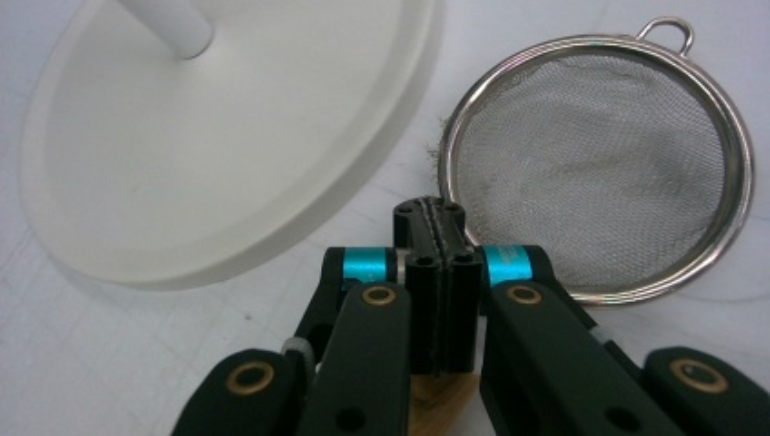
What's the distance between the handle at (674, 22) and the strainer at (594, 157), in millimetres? 44 mm
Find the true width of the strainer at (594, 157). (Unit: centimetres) 7.0 cm
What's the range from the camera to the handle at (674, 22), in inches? 4.3 in
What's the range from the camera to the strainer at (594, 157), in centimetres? 10.8 cm
